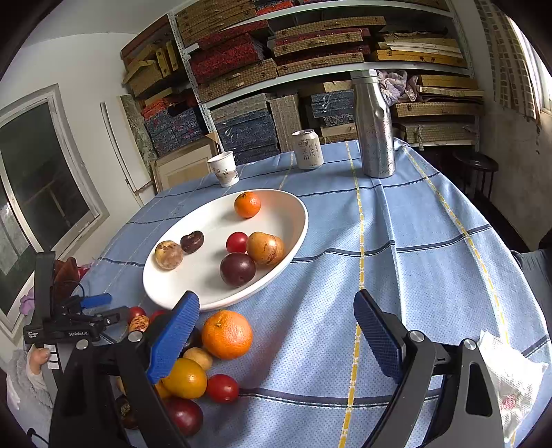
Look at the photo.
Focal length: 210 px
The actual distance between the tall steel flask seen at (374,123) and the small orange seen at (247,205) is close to 268 millimeters.
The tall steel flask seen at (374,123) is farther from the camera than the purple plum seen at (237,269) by 92 millimeters.
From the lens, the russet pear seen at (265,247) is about 227 millimeters away.
